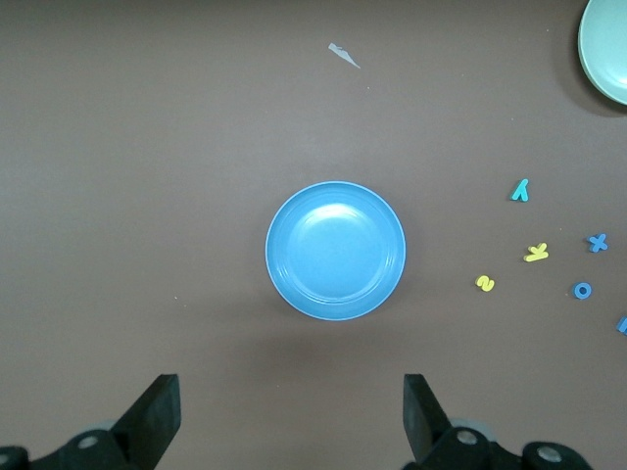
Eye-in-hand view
- Give the depth of point 14,155 relative to the camera. Report lengths in millimeters.
- 544 millimeters
- What distance separates point 437,321 from the camera? Report lengths in millimeters.
- 567 millimeters
- Let me know the depth of point 366,339. Report lengths in millimeters.
- 567 millimeters
- So how far away from us is point 135,164 in this picture? Report lengths in millimeters.
- 547 millimeters
- Calculate the distance from point 14,155 to point 563,199. Report lengths in millimeters.
- 805 millimeters
- How far do you reckon point 135,164 is from point 366,339? Report lengths in millimeters.
- 425 millimeters
- Tell me the distance from the viewpoint to point 563,199. Report lengths in millimeters.
- 556 millimeters
